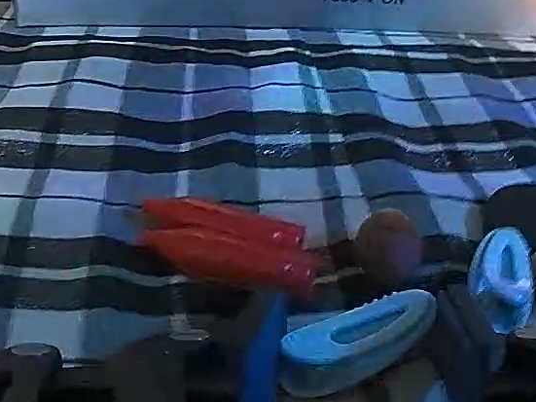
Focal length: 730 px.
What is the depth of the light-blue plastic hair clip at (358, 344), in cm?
16.5
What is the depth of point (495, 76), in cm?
30.3
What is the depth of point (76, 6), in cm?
28.2
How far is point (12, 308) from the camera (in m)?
0.160
